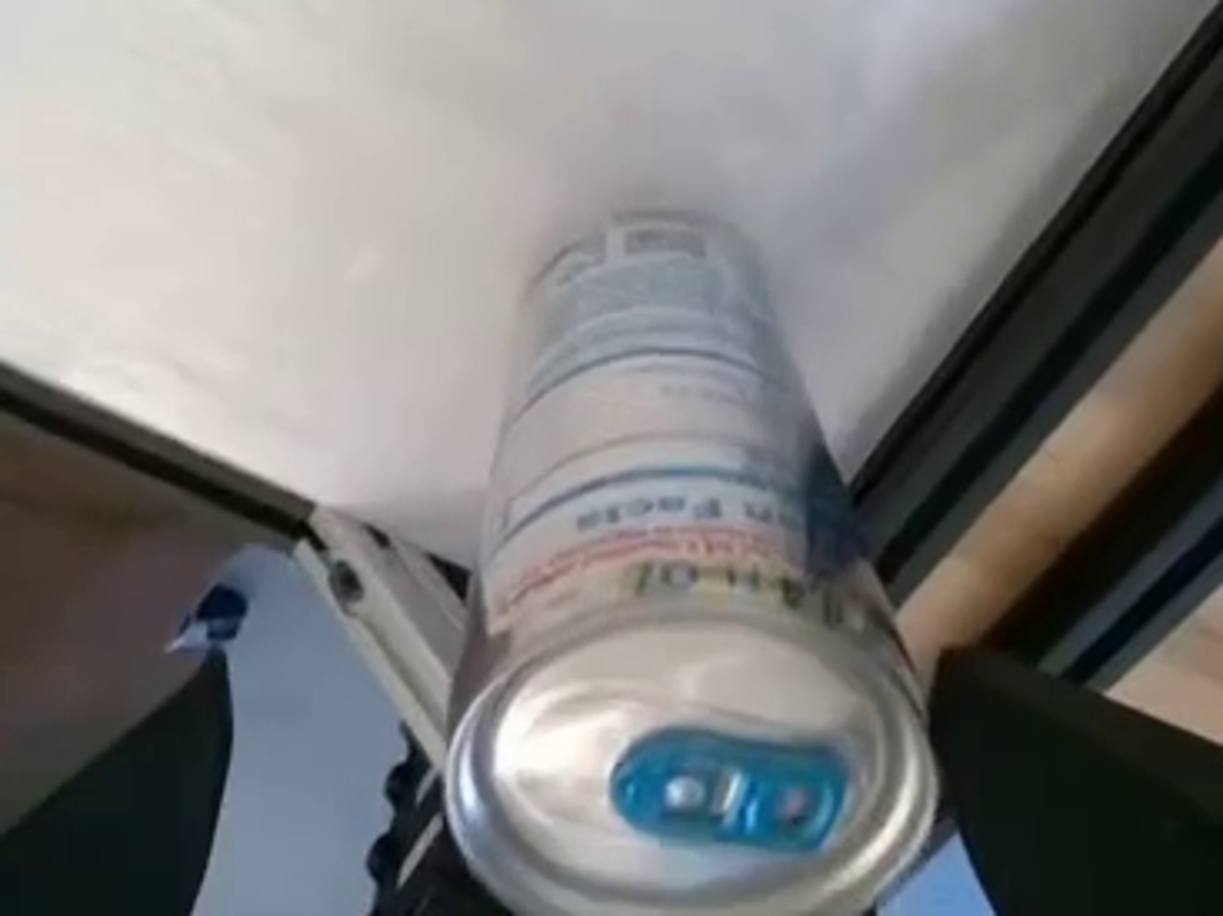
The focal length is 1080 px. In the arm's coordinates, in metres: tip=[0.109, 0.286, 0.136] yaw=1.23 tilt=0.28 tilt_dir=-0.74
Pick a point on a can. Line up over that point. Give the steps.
Can: pixel (688, 741)
Where the gripper would land: (601, 692)
Offset right in the image ≈ 0.009 m
Offset up in the image ≈ -0.003 m
Image right, in the arm's axes = (cos(yaw), sin(yaw)) = (cos(1.23), sin(1.23)) = (0.334, 0.942)
Image up, in the arm's axes = (-sin(yaw), cos(yaw)) = (-0.942, 0.334)
Move = offset right × image right + offset up × image up = 0.009 × (0.334, 0.942) + (-0.003) × (-0.942, 0.334) = (0.006, 0.007) m
New position = tip + move = (0.109, 0.286) + (0.006, 0.007) = (0.115, 0.293) m
Length of the move = √(0.006² + 0.007²) = 0.009 m
Already lined up (within 0.02 m)? 0.009 < 0.02, so yes
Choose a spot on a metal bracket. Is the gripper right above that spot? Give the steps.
Metal bracket: pixel (378, 577)
Where the gripper would land: (601, 692)
Offset right in the image ≈ -0.051 m
Offset up in the image ≈ -0.081 m, after correcting for the viewing angle (in raw pixels, the point is above the landing spot)
Image right, in the arm's axes = (cos(yaw), sin(yaw)) = (cos(1.23), sin(1.23)) = (0.334, 0.942)
Image up, in the arm's axes = (-sin(yaw), cos(yaw)) = (-0.942, 0.334)
Move = offset right × image right + offset up × image up = -0.051 × (0.334, 0.942) + (-0.081) × (-0.942, 0.334) = (0.059, -0.075) m
New position = tip + move = (0.109, 0.286) + (0.059, -0.075) = (0.168, 0.211) m
Length of the move = √(0.059² + (-0.075)²) = 0.095 m
Lined up (within 0.02 m)? 0.095 ≥ 0.02, so no
